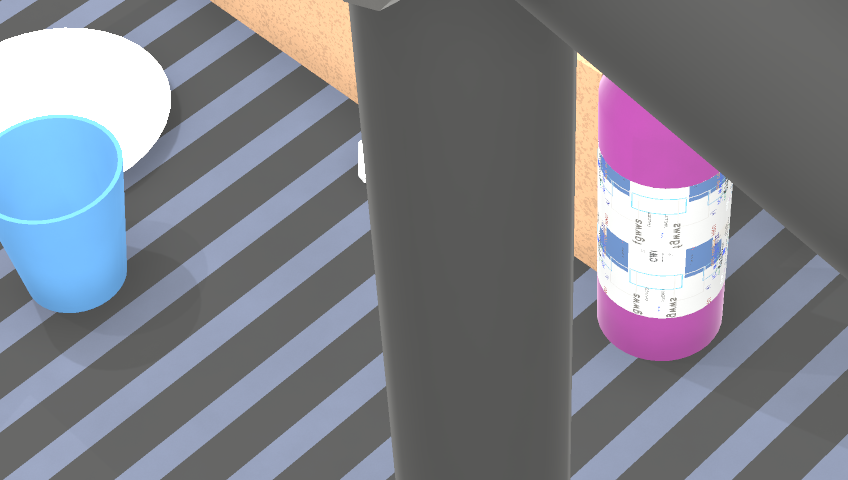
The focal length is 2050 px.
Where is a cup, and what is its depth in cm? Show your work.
Position in the image: (56, 186)
Edge pixels: (58, 115), (66, 312)
Size in pixels = √((66 - 58)² + (312 - 115)²) = 197 px
Actual size ≈ 12.2 cm
Distance = focal length × actual size / size in pixels = 2050 × 12.2 / 197 = 127.0 cm
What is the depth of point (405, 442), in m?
0.736
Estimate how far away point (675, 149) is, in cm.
108.8
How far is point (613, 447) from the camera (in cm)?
118.2
